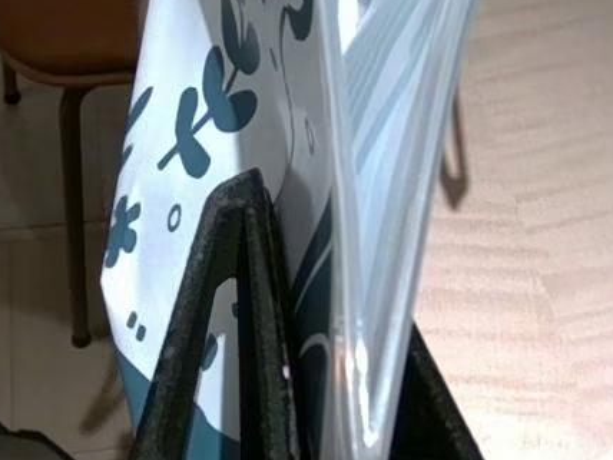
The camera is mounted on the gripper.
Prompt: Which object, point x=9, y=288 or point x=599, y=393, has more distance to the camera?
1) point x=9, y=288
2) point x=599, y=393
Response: 1) point x=9, y=288

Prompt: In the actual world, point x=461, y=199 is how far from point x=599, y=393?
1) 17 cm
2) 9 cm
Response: 2) 9 cm

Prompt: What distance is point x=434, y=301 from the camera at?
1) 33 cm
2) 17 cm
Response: 1) 33 cm

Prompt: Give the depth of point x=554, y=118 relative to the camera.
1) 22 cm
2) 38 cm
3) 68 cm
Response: 2) 38 cm

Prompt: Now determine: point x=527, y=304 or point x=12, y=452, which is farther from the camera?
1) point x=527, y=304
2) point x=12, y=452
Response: 2) point x=12, y=452

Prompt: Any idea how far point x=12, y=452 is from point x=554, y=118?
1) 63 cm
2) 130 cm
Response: 1) 63 cm

